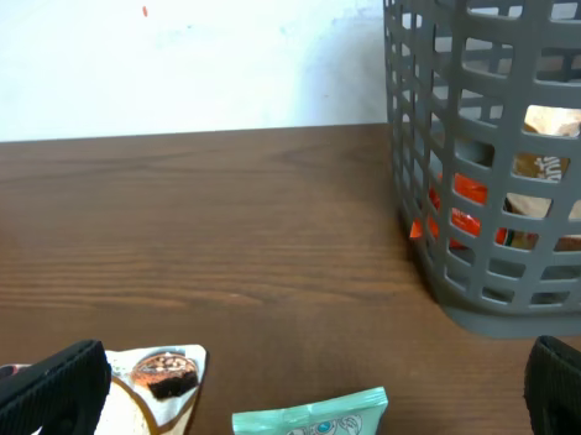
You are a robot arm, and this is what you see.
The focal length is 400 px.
Vertically in the frame, which direction is the basket at x=561, y=272 from the brown mushroom pouch at x=158, y=372: down or up?
up
Determine whether a 21 centimeters forward translation of the gripper moves the fingertips beyond the point level with the basket at x=561, y=272.
Yes.
I need the brown mushroom pouch at x=158, y=372 lined up with the gripper without moving the gripper. Should I move it left or right, as it appears in the image?
right
Which is it in the photo: is the brown mushroom pouch at x=158, y=372 to the left or to the right of the basket at x=561, y=272?
left
Will the fingertips go beyond the brown mushroom pouch at x=158, y=372 if the gripper is pushed forward 20 centimeters?
Yes.
